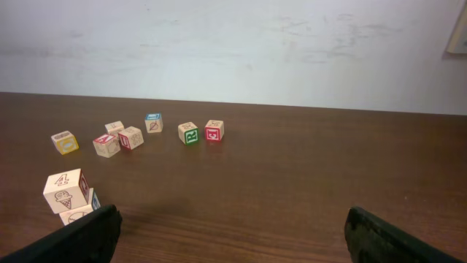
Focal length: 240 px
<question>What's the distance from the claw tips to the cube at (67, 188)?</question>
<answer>0.211 metres in a straight line.</answer>
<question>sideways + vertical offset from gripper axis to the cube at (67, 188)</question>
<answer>Shift 0.162 metres to the left and 0.076 metres down.</answer>
